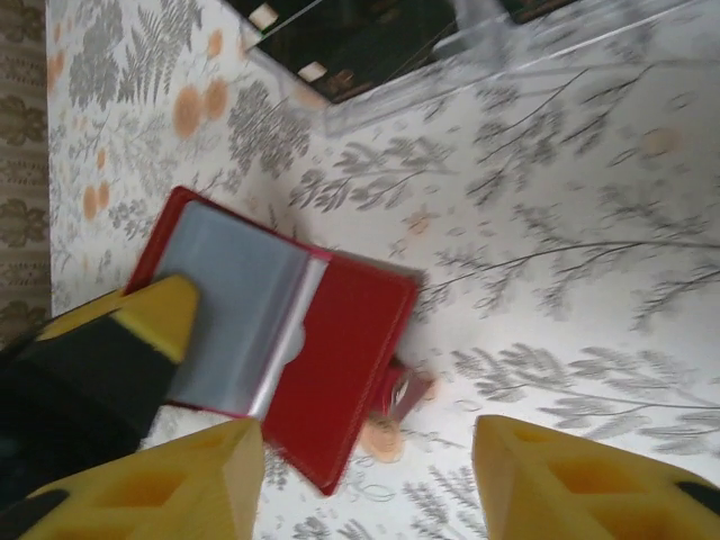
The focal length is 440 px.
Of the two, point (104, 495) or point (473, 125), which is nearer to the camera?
point (104, 495)

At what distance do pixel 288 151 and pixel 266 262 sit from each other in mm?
77

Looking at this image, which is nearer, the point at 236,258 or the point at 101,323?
the point at 101,323

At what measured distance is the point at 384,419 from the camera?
0.220 meters

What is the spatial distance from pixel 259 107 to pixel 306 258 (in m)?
0.113

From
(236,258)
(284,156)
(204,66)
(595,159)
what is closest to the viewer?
(595,159)

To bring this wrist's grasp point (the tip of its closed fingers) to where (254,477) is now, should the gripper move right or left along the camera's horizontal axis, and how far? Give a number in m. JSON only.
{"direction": "left", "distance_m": 0.023}

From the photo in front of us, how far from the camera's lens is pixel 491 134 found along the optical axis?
7.17 inches

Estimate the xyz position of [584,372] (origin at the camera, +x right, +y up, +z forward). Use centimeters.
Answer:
(8.1, -3.8, 16.1)

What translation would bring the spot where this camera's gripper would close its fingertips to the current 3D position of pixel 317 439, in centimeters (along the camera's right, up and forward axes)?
(-2.3, -4.5, 11.6)

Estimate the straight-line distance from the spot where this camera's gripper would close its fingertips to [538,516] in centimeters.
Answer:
3.8

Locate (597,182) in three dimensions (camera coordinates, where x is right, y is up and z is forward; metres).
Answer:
(0.084, 0.031, 0.156)

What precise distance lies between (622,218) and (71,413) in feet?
0.727

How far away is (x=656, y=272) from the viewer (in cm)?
14.6

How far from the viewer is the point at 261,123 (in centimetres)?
28.0

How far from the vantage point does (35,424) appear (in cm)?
16.4

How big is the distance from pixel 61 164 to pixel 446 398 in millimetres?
562

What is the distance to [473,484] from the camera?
19.0 cm

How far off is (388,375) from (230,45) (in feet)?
0.818

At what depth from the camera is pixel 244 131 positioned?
291 mm

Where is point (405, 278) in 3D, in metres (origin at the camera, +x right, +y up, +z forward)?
(0.019, -0.004, 0.201)

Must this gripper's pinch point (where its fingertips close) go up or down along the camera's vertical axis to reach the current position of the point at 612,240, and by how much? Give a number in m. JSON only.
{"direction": "up", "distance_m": 0.046}

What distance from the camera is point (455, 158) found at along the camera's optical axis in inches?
7.60

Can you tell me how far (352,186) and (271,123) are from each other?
82 millimetres

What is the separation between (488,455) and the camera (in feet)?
0.277

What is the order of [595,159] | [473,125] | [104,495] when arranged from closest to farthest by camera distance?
[104,495]
[595,159]
[473,125]

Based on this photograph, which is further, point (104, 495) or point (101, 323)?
point (101, 323)
